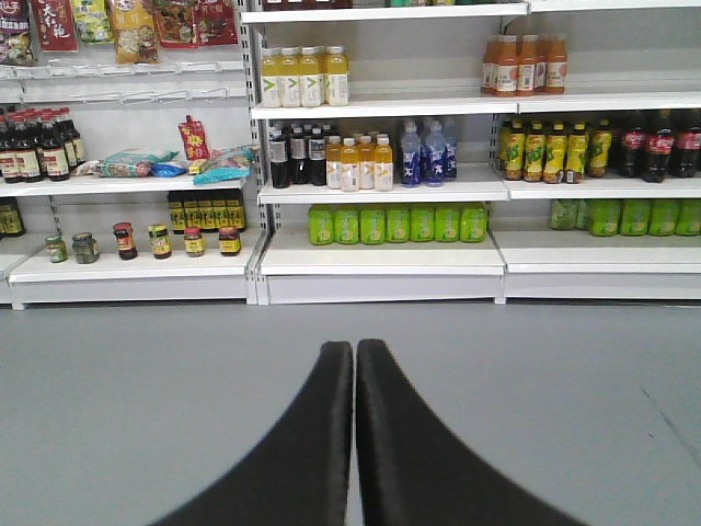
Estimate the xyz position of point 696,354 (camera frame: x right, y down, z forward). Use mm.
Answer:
(1075, 335, 1685)

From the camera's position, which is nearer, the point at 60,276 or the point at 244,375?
the point at 244,375

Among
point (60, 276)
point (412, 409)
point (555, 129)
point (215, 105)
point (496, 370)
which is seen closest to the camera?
point (412, 409)

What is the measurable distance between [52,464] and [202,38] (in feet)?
4.889

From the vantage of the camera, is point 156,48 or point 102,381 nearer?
point 102,381

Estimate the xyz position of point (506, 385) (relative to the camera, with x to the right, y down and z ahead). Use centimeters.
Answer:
(46.2, 40.6, 158.7)

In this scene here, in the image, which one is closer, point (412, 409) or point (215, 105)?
point (412, 409)

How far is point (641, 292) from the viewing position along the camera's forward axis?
1954 mm

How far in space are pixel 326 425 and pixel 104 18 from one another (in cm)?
228.7

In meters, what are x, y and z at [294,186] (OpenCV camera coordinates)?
(-0.200, -0.220, 2.017)

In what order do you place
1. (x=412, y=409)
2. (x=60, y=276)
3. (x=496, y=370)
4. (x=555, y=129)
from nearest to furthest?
(x=412, y=409) < (x=496, y=370) < (x=555, y=129) < (x=60, y=276)

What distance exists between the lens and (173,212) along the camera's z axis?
2.205 meters

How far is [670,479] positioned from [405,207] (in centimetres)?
119.4

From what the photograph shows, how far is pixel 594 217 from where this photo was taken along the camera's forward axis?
2.085 m

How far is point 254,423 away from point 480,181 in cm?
116.3

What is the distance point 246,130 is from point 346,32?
554mm

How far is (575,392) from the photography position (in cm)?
154.5

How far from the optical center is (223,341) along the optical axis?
1854 mm

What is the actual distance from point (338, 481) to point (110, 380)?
5.960ft

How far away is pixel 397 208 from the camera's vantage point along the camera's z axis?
81.72 inches

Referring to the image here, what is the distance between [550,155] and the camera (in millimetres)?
1905

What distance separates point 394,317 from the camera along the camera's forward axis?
194.5 centimetres

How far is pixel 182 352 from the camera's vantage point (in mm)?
1804
